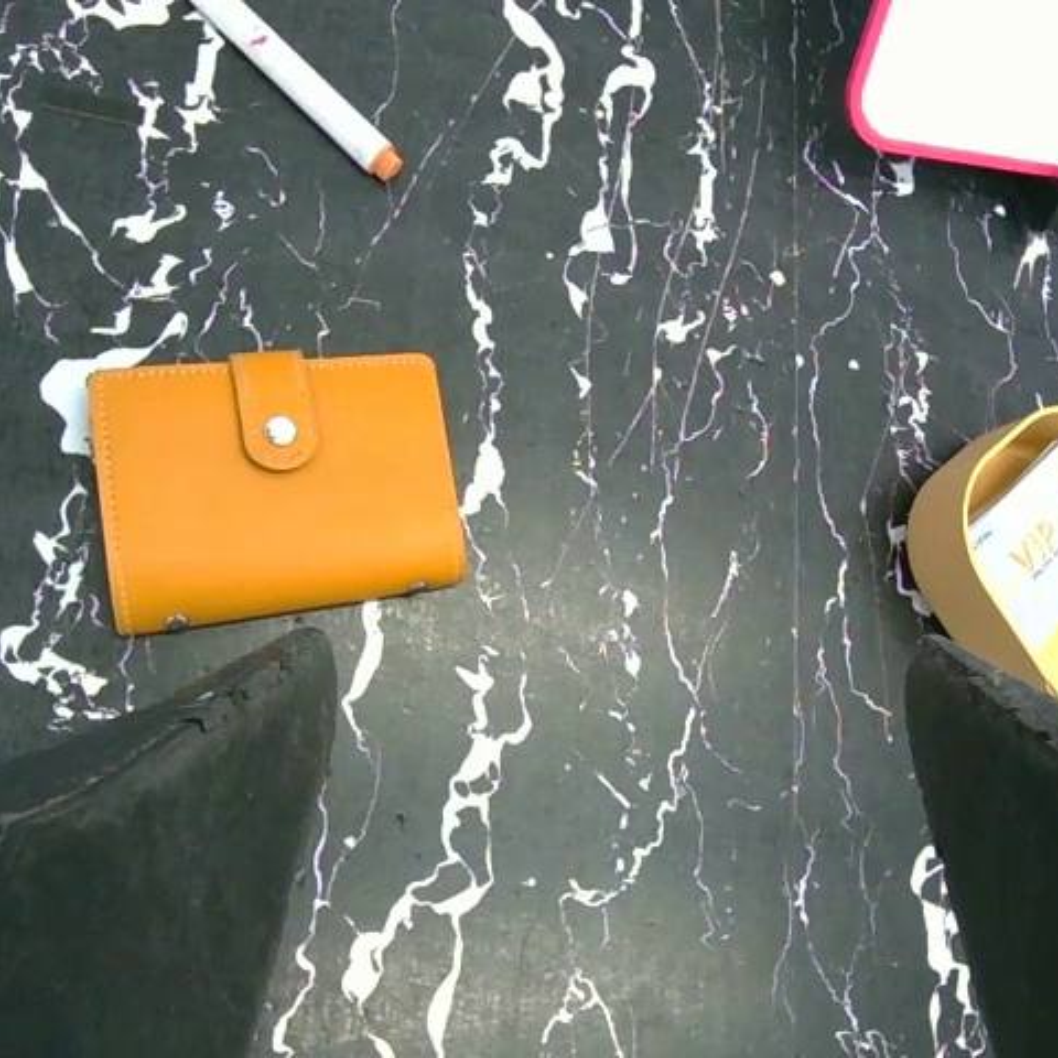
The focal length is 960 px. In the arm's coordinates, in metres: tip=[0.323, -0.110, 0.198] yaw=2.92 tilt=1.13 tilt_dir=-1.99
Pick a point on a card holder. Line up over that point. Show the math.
Card holder: at (272, 488)
Where the gripper would land: (412, 700)
Gap right in the image: about -0.049 m
Gap up in the image: about 0.062 m
Image right, in the arm's axes = (cos(yaw), sin(yaw)) = (cos(2.92), sin(2.92)) = (-0.976, 0.220)
Image up, in the arm's axes = (-sin(yaw), cos(yaw)) = (-0.220, -0.976)
Move = gap right * image right + gap up * image up = -0.049 * (-0.976, 0.220) + 0.062 * (-0.220, -0.976) = (0.034, -0.071) m
New position = tip + move = (0.323, -0.110) + (0.034, -0.071) = (0.357, -0.181) m
Distance to move = sqrt(0.034^2 + (-0.071)^2) = 0.079 m
Lined up to begin with (within 0.02 m)? 0.079 >= 0.02, so no
